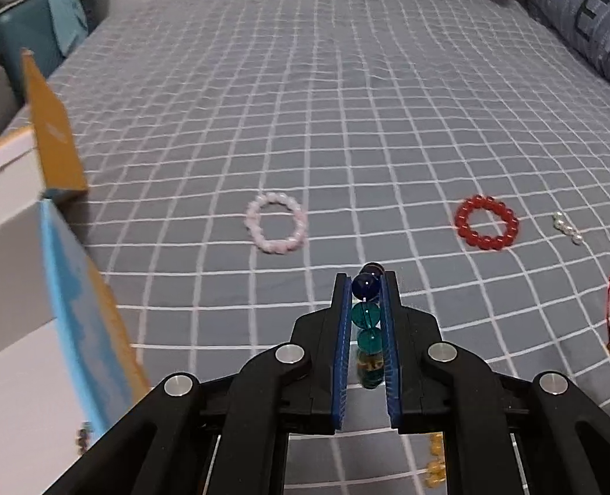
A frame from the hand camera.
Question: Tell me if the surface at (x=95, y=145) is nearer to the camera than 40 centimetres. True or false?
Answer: False.

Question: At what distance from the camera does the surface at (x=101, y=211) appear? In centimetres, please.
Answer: 38.7 centimetres.

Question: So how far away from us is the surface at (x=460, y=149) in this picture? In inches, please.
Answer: 17.1 inches.

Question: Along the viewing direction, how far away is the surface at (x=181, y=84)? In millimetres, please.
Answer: 610 millimetres.

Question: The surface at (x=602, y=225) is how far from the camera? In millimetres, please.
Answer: 319 millimetres.

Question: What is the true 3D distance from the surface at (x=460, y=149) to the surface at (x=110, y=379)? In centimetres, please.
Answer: 46.1 centimetres.

